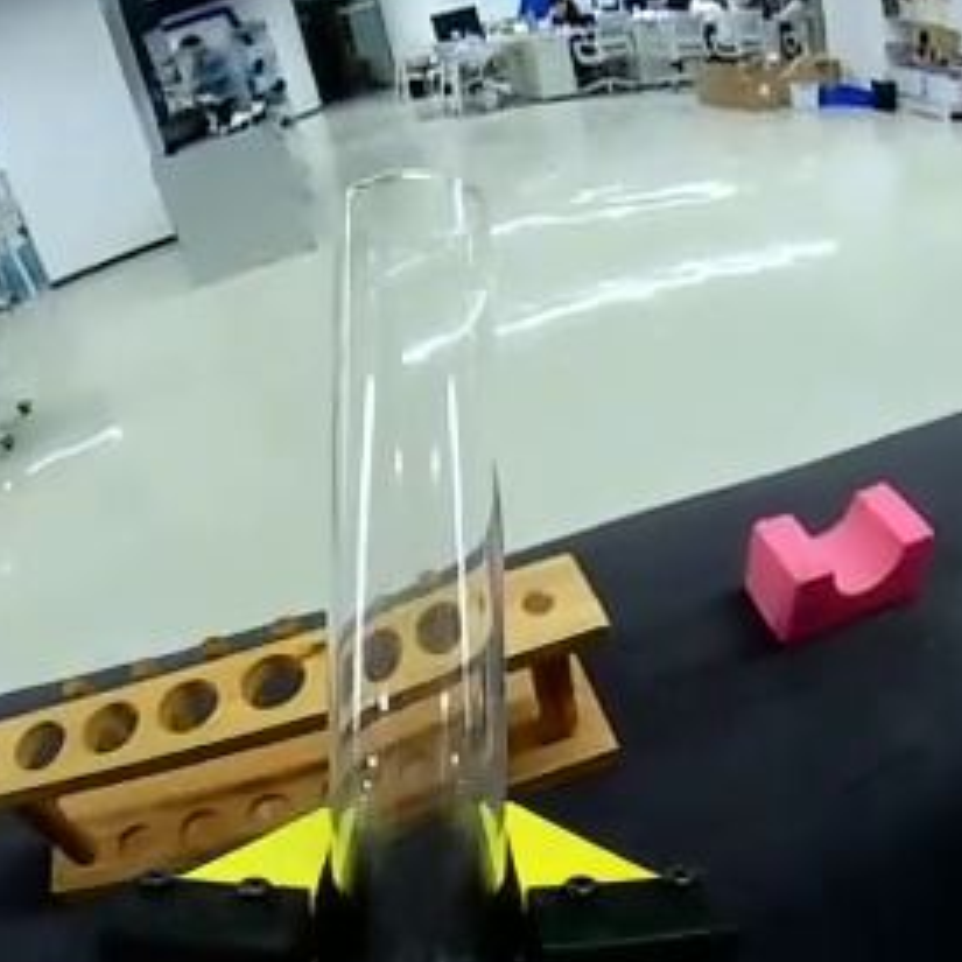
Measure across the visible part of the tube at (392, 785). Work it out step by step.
Real span ≈ 2.4 cm
Edge pixels: (330, 785), (505, 785)
Span in pixels = 505 - 330 = 175 px
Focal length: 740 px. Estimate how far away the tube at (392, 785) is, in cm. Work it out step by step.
Depth = focal length · real span / span in pixels = 740 · 2.4 / 175 = 10.1 cm
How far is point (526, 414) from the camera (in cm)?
201.5
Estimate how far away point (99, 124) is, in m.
3.787
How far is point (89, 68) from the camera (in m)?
3.548
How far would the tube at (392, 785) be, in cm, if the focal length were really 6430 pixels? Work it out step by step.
Depth = focal length · real span / span in pixels = 6430 · 2.4 / 175 = 88.2 cm
